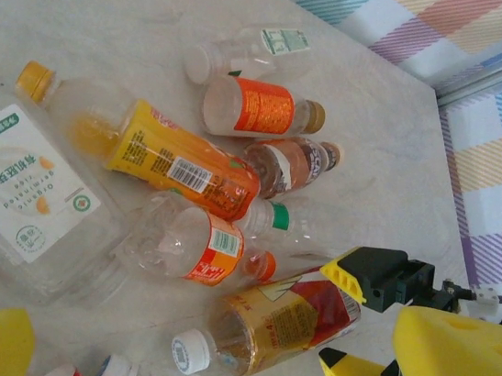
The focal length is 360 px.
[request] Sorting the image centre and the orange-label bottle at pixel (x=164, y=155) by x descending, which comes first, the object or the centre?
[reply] the centre
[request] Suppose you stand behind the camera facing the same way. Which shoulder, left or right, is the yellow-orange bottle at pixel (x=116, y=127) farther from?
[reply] right
